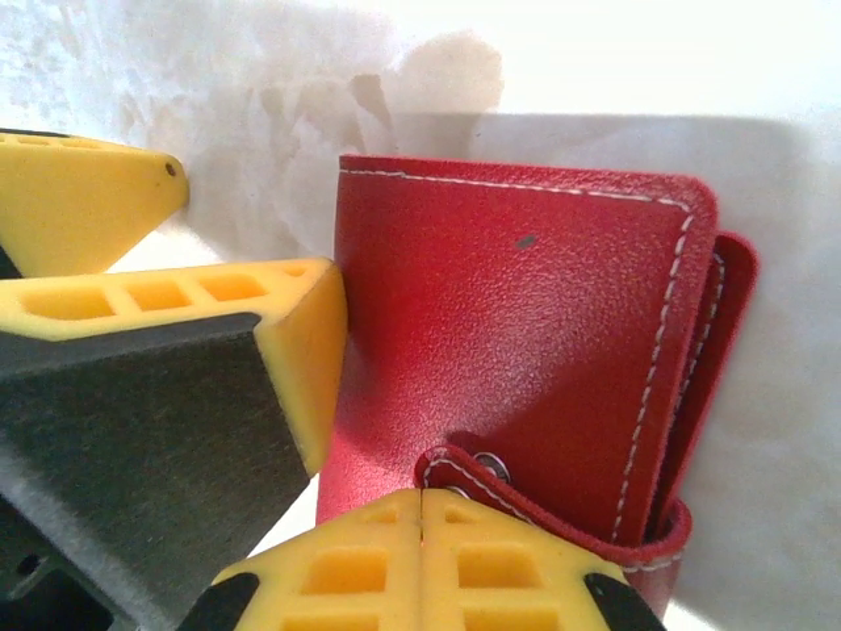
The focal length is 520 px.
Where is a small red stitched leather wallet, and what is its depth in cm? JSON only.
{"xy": [547, 314], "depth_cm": 7.8}
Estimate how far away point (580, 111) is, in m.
0.083
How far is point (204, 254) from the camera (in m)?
0.173
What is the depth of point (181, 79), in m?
0.163
